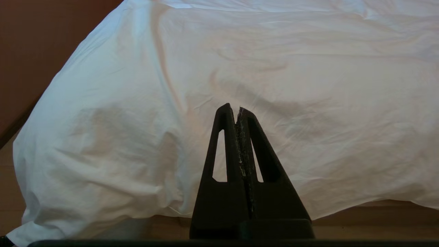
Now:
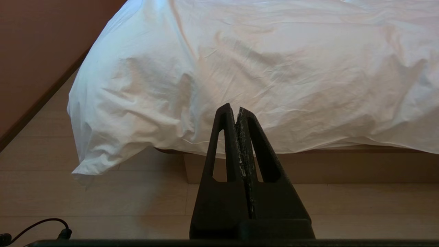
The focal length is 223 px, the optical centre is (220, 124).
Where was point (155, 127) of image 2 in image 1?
[130, 198]
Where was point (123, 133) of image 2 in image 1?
[85, 211]
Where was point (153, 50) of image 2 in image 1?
[125, 98]
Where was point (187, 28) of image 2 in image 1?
[171, 65]
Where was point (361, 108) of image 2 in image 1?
[407, 175]
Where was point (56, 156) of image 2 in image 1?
hidden
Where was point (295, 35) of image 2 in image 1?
[317, 74]
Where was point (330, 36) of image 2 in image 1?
[365, 76]
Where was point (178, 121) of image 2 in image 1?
[160, 188]
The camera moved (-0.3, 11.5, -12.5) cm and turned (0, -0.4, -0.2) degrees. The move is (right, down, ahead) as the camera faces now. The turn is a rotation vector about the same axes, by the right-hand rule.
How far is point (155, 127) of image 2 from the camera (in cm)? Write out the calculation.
In image 1: (130, 198)
Lens distortion: small
Corrected for the turn = (130, 198) rotated by (0, 0.4, 0.2) degrees = (132, 197)
Shift in y = 197 - 127 = 70 px
Pixels from centre = 197 - 124 = 73 px
Depth = (focal length · move down - pixels from centre · move ahead) / shift = (223 · 11.5 - 73 · (-12.5)) / 70 = (2564.5 - (-912.5)) / 70 = 3477 / 70 = 49.7 cm
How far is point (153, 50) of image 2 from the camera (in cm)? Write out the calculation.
In image 1: (125, 98)
Lens distortion: small
Corrected for the turn = (125, 98) rotated by (0, 0.4, 0.2) degrees = (127, 98)
Shift in y = 98 - 50 = 48 px
Pixels from centre = 98 - 124 = -26 px
Depth = (focal length · move down - pixels from centre · move ahead) / shift = (223 · 11.5 - (-26) · (-12.5)) / 48 = (2564.5 - 325) / 48 = 2239.5 / 48 = 46.7 cm
